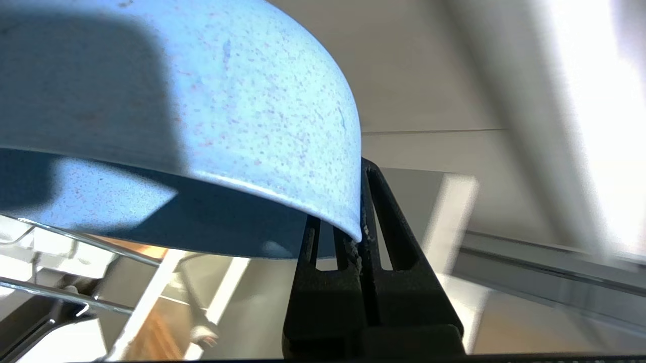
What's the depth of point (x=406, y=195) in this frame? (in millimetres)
288 mm

